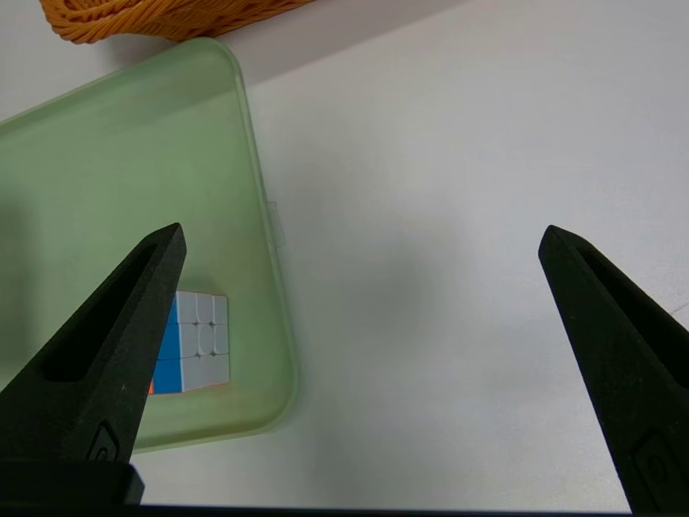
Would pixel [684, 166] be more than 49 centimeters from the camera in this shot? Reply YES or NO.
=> NO
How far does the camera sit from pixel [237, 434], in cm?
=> Pixel [237, 434] sits about 28.6 centimeters away.
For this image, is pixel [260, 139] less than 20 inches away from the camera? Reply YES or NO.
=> YES
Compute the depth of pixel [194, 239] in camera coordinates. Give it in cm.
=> Estimated at 31.3 centimeters.
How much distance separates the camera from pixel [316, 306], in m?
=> 0.288 meters from the camera.
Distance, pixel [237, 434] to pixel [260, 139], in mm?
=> I get 192 millimeters.
